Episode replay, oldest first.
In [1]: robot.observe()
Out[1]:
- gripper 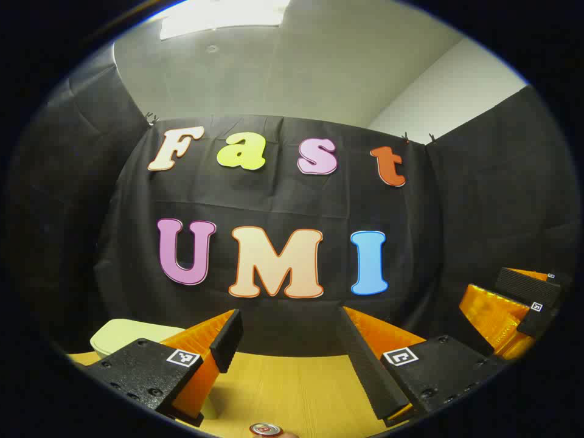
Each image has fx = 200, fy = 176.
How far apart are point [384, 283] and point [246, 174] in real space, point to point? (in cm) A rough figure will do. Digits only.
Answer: 76
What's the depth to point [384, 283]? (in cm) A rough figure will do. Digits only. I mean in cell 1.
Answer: 66
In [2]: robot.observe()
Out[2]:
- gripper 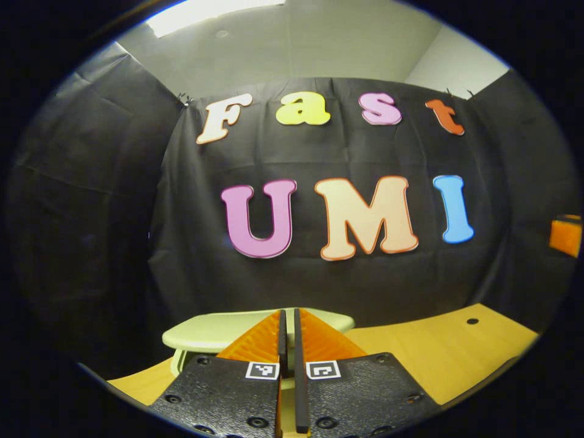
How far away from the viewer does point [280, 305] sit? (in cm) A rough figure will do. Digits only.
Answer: 68
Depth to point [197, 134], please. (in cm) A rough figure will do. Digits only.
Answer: 79
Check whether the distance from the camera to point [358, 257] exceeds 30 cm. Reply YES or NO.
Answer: YES.
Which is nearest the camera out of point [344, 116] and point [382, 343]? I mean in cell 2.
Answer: point [382, 343]
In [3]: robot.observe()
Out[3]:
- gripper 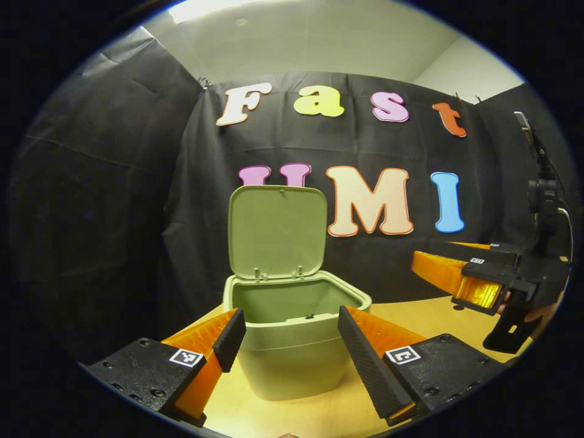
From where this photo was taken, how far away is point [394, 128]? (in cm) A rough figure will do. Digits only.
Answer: 69
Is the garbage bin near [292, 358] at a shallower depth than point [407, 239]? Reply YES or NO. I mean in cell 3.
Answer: YES.
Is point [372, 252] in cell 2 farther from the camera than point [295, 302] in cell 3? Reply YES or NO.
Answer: YES.
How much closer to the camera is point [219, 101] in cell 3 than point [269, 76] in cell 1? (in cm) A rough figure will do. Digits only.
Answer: 70
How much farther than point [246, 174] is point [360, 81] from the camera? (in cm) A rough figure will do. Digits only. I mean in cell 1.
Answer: 67
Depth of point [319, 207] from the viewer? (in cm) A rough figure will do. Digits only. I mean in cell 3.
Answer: 38
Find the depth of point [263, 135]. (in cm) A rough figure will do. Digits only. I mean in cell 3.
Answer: 77
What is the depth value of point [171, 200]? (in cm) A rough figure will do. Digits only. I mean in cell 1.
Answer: 72
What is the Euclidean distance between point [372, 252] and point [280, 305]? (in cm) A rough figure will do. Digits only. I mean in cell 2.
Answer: 41
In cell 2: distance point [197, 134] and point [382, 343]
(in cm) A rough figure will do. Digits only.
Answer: 123
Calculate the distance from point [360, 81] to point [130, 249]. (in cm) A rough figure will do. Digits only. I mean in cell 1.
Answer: 247
